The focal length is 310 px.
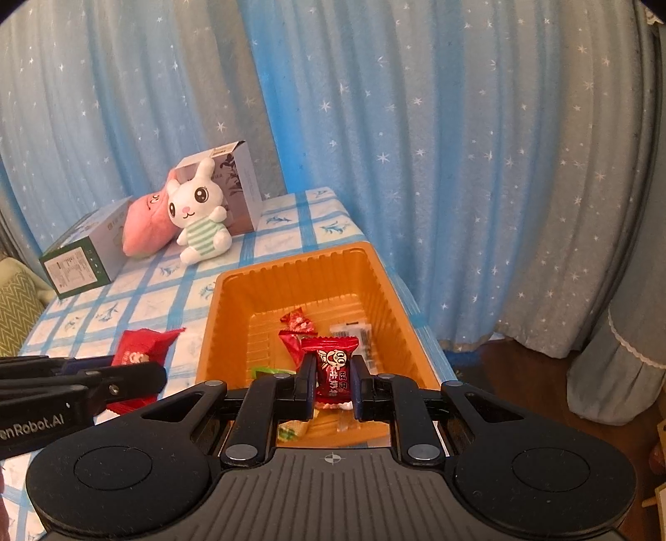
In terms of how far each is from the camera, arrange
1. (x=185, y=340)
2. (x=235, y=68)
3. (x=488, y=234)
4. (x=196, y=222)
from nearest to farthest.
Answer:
(x=185, y=340) < (x=196, y=222) < (x=235, y=68) < (x=488, y=234)

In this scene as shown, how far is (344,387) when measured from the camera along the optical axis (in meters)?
0.133

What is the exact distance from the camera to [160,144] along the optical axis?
2.486 feet

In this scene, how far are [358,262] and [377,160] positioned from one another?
45.3cm

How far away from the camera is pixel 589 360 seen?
2.824 ft

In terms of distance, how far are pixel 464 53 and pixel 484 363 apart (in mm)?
1121

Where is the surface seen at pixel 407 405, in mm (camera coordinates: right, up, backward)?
(20, -31, -77)

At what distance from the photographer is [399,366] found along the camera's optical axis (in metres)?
0.291

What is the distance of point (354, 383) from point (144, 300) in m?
0.543

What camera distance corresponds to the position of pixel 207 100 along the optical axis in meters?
0.626

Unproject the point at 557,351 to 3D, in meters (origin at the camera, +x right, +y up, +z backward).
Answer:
(0.954, -0.264, -1.047)

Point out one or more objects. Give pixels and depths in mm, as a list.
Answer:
- orange tray [233,316]: 395 mm
- small red candy [331,368]: 140 mm
- green-and-white box [79,254]: 538 mm
- white plush rabbit [200,212]: 537 mm

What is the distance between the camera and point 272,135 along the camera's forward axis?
2.409ft

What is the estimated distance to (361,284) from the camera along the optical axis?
424 mm

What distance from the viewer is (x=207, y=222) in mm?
548

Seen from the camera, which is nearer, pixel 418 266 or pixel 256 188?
pixel 256 188

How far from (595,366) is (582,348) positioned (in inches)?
10.30

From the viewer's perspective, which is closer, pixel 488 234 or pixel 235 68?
pixel 235 68
